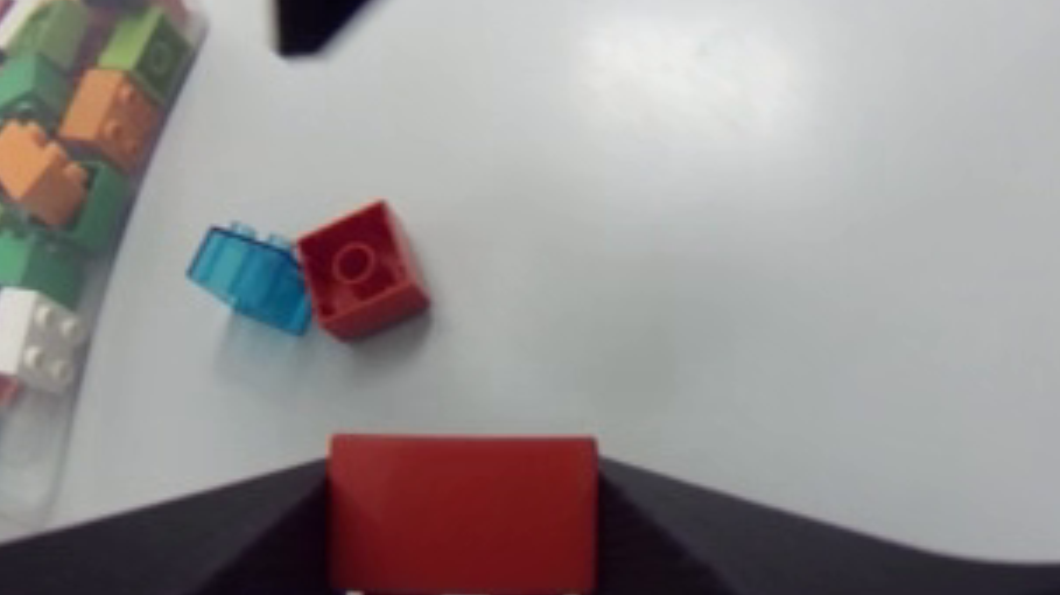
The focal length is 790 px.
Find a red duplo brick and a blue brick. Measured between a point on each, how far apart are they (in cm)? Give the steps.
Red duplo brick: at (460, 509), depth ≈ 9.3 cm
Blue brick: at (250, 264), depth ≈ 24.0 cm
Offset across the image ≈ 7.1 cm
Depth offset = 24.0 − 9.3 = 14.7 cm
Distance = √(offset across the image² + depth offset²) = √(7.1² + 14.7²) = 16.3 cm
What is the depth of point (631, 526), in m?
0.08
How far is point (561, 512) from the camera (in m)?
0.09
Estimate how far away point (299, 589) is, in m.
0.08
